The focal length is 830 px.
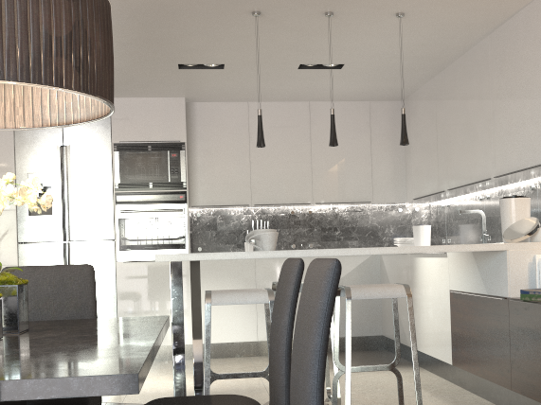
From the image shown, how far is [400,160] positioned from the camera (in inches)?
332

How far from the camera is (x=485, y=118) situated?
6.05 meters

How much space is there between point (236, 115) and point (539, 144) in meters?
3.84

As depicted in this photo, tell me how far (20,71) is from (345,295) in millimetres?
2465

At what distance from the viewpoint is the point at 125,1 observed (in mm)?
5049

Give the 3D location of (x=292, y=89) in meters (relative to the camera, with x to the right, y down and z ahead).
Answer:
(0.21, -1.04, 7.77)

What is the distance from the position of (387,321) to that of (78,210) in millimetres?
3079

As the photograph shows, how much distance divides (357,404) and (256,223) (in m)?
3.42

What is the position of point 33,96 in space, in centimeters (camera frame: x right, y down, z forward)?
(-63, -28, 227)

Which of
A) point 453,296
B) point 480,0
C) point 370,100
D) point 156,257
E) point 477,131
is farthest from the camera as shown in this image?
point 370,100

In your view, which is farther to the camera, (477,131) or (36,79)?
(477,131)

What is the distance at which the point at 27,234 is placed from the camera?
7.85 metres

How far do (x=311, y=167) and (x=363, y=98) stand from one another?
0.85 metres

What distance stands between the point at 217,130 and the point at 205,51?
206 cm

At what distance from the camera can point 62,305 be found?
11.1 ft

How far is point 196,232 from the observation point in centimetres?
856

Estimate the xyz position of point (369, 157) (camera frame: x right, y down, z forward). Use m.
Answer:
(1.00, -0.45, 8.41)

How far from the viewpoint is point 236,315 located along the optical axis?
26.1ft

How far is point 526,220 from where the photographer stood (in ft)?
16.2

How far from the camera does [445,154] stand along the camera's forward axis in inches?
278

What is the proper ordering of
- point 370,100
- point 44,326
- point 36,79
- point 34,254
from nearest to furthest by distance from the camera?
point 36,79 < point 44,326 < point 34,254 < point 370,100

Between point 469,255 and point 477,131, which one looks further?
point 477,131

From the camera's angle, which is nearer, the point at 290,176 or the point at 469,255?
the point at 469,255
